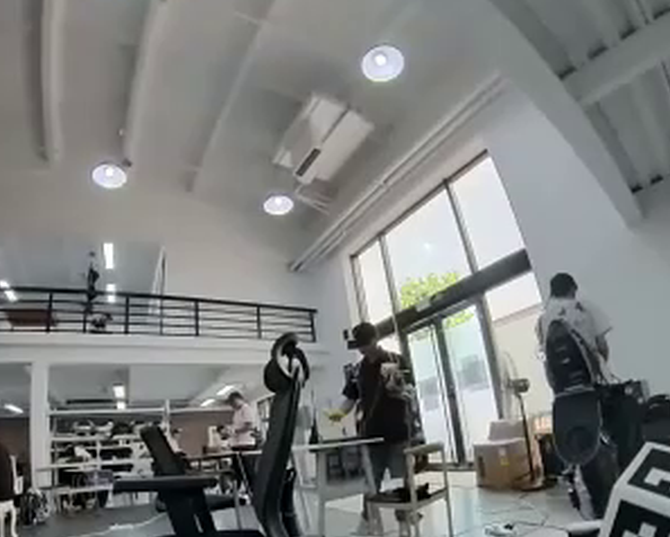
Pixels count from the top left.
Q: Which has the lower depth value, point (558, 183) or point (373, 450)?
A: Point (373, 450) is closer.
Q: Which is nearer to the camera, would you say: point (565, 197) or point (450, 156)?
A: Point (565, 197), by the look of it.
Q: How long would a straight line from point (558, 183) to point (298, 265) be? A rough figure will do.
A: It's about 5.5 meters.
